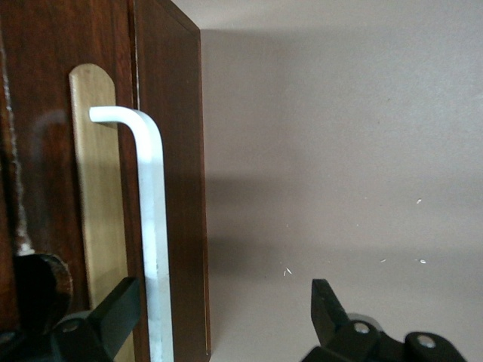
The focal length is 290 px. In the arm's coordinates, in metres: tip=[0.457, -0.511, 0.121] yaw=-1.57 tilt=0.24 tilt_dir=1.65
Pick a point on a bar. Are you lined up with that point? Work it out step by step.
Bar: pixel (151, 225)
Spot straight below the gripper: (265, 232)
Gap right in the image: about -0.028 m
Gap up in the image: about 0.045 m
Image right, in the arm's axes = (cos(yaw), sin(yaw)) = (cos(-1.57), sin(-1.57)) = (0.001, -1.000)
Image up, in the arm's axes = (-sin(yaw), cos(yaw)) = (1.000, 0.001)
Move = gap right * image right + gap up * image up = -0.028 * (0.001, -1.000) + 0.045 * (1.000, 0.001) = (0.045, 0.028) m
Target = tip + move = (0.457, -0.511) + (0.045, 0.028) = (0.502, -0.483) m
Distance to move = sqrt(0.045^2 + 0.028^2) = 0.053 m
Lined up (within 0.02 m)? 0.053 >= 0.02, so no
